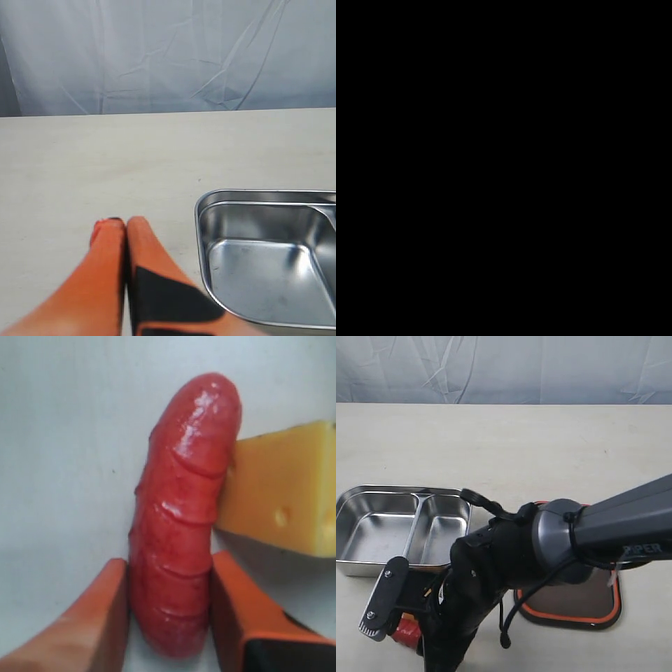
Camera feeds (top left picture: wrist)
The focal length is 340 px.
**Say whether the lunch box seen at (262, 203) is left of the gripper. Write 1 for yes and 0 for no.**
0

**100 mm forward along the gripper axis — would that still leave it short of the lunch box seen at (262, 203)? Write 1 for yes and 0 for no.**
1

